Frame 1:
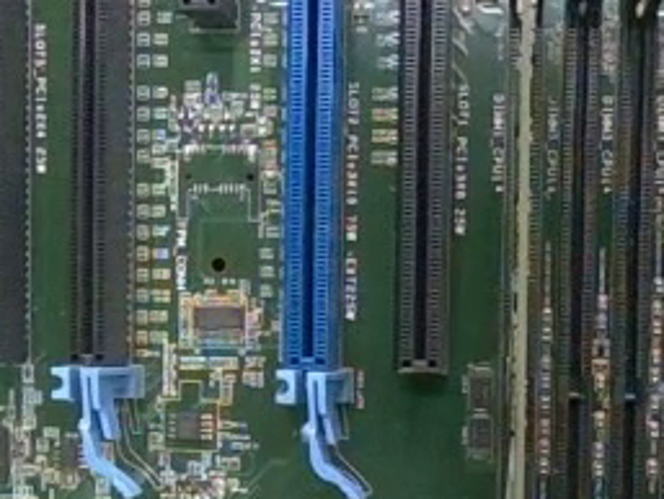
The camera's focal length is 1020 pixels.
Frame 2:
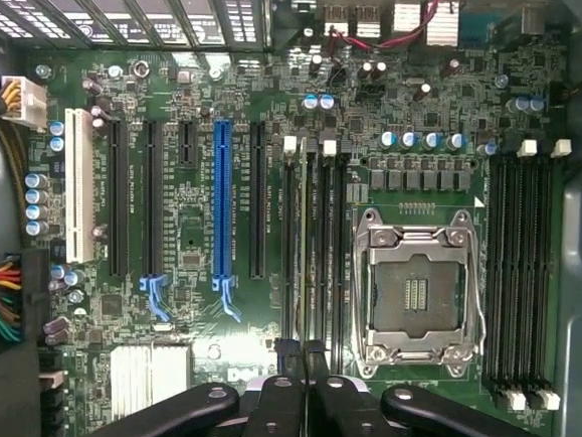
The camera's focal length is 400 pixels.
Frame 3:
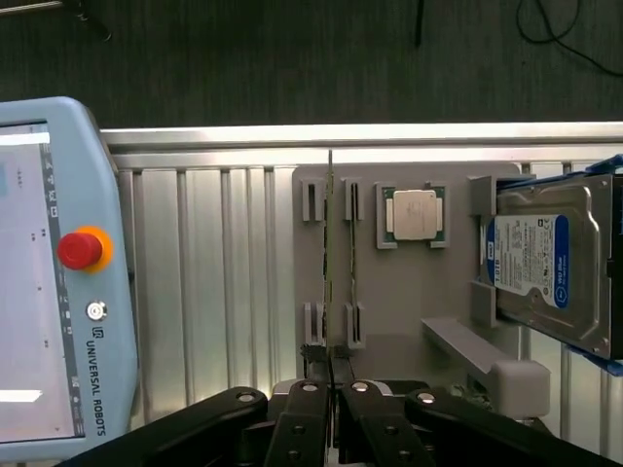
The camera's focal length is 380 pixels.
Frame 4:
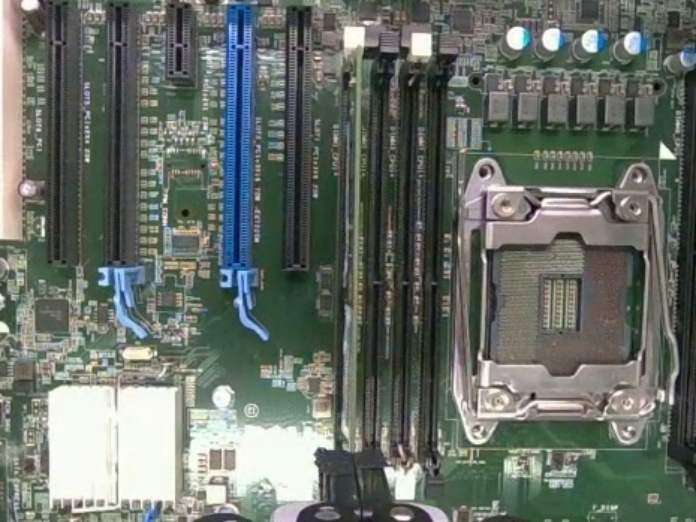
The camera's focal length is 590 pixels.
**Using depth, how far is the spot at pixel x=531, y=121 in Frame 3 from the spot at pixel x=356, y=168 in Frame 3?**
approx. 45.1 inches

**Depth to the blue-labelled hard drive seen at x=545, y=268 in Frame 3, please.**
approx. 9.9 inches

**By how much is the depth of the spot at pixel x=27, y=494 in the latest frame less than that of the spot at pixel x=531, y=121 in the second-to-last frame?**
40.0 inches

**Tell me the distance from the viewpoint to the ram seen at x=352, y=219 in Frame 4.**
approx. 8.3 inches

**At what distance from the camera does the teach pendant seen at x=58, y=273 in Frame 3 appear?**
approx. 12.2 inches

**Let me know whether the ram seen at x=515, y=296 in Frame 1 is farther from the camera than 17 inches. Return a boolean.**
false

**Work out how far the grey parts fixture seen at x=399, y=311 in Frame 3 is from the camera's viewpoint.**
approx. 13.7 inches

